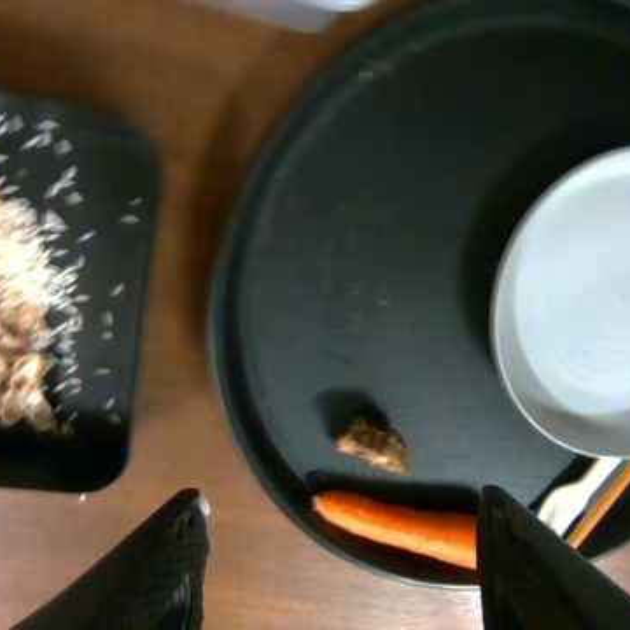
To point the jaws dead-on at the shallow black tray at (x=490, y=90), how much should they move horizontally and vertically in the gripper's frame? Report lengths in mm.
right: 79; up: 47
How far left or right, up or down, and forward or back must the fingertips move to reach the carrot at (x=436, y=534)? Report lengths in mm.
right: 55; down: 199; forward: 181
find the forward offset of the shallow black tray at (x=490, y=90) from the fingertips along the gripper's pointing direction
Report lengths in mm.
260
